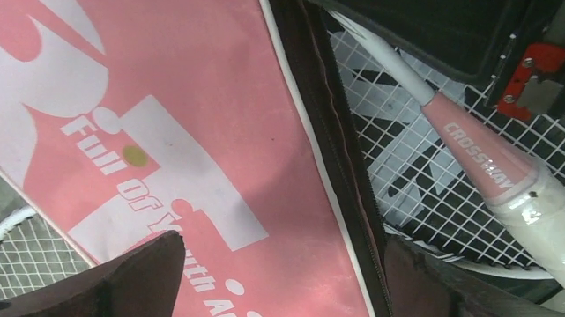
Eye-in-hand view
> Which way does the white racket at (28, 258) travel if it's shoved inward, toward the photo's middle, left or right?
Right
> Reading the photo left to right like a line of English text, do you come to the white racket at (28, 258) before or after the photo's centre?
Before
